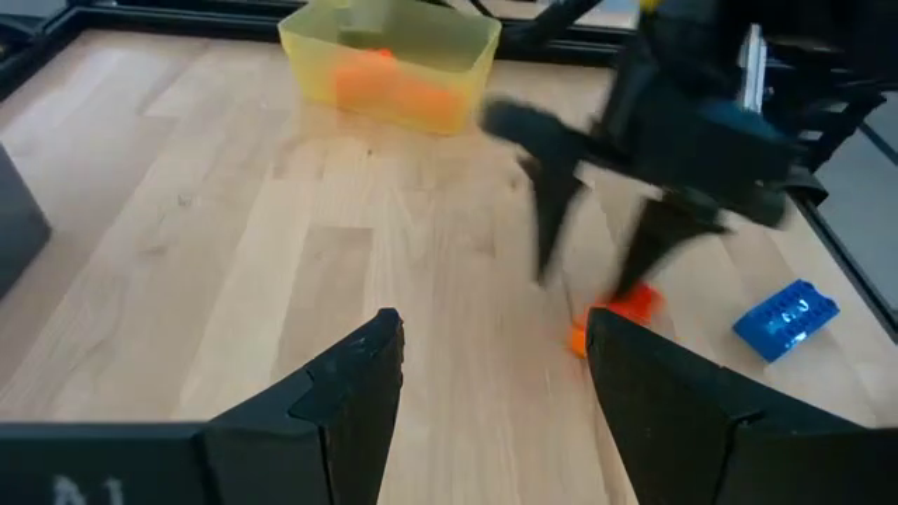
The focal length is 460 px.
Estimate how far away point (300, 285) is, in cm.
30.4
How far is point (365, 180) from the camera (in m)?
0.377
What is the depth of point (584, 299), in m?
0.317
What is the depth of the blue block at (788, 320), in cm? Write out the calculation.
Actual span ≈ 3.2 cm
Endpoints: (771, 297), (801, 339)
Apparent span = √((801 - 771)² + (339 - 297)²) = 52 px
Depth = focal length · actual span / apparent span = 460 · 3.2 / 52 = 28.3 cm
